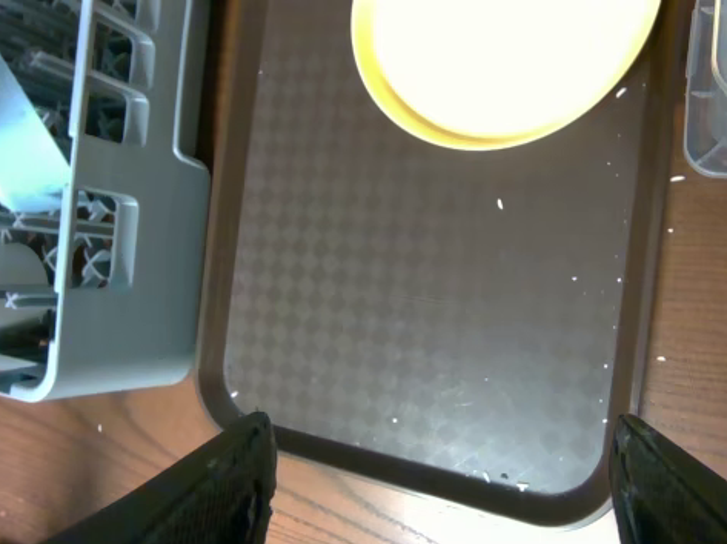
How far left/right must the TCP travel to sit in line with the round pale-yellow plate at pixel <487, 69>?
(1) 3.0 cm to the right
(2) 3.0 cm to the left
(1)
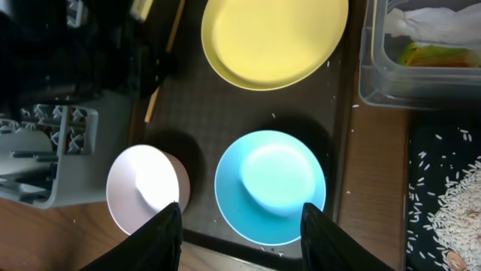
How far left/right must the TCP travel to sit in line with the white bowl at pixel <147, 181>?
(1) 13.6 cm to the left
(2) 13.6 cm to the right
(1)
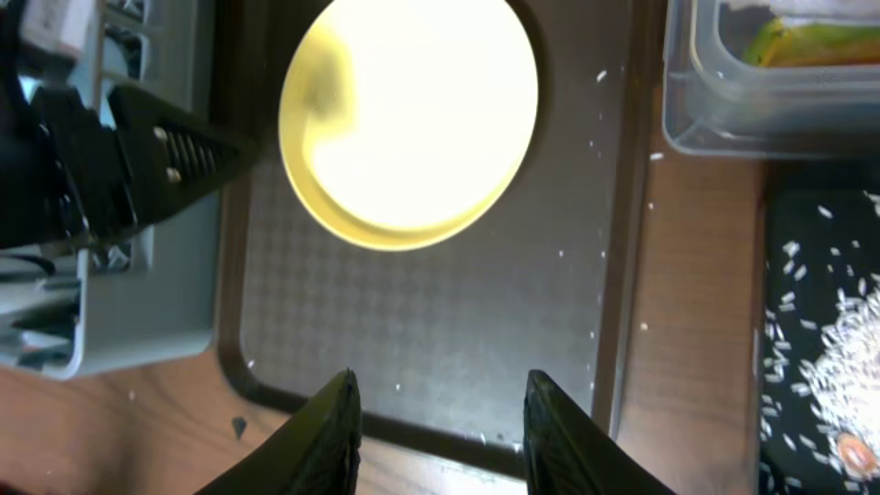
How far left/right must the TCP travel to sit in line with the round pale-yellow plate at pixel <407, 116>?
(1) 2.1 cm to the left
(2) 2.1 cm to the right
(1)
